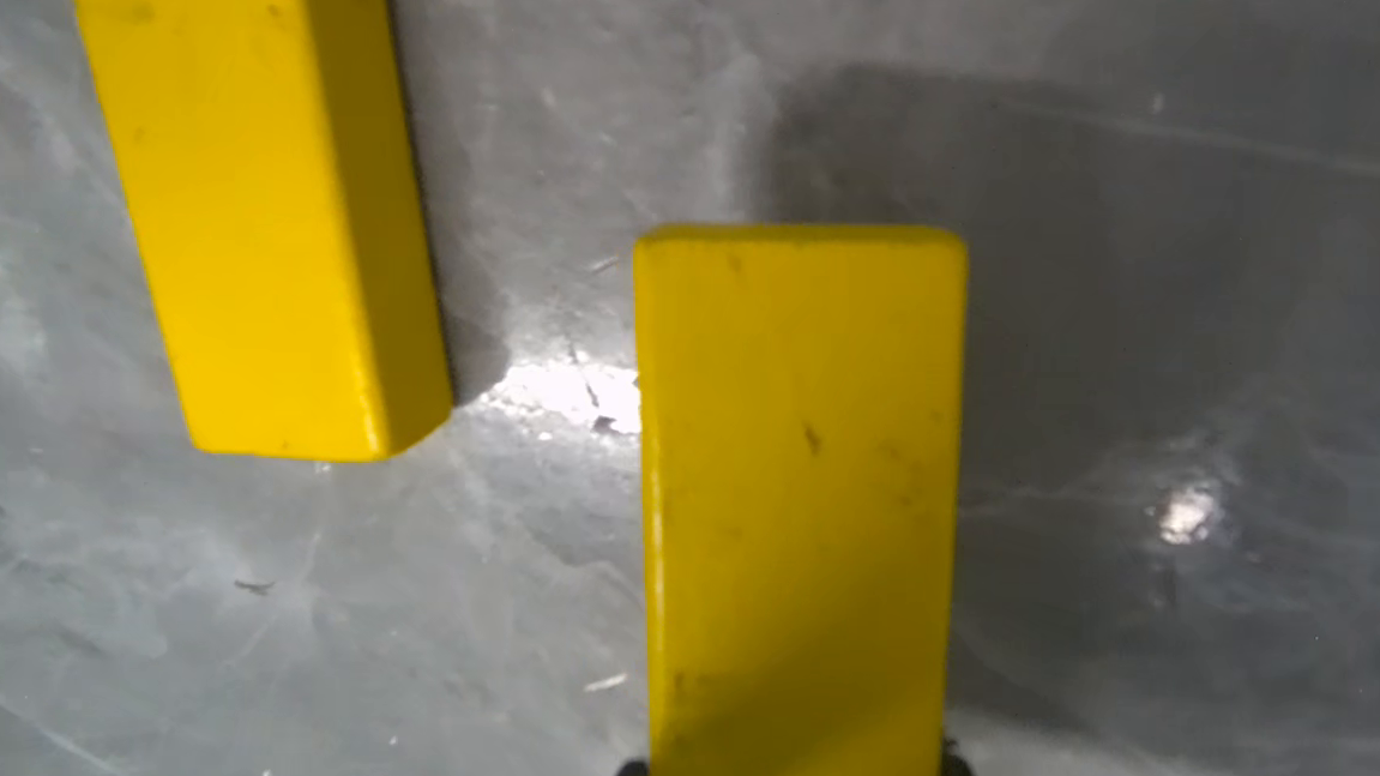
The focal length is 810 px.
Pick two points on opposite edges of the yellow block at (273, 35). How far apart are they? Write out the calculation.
Actual span ≈ 3.2 cm
Opposite edges: (91, 65), (387, 17)
Apparent span = √((387 − 91)² + (65 − 17)²) = 300 px
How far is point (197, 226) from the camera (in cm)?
9.3
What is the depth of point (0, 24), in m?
0.107
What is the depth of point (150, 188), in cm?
9.3
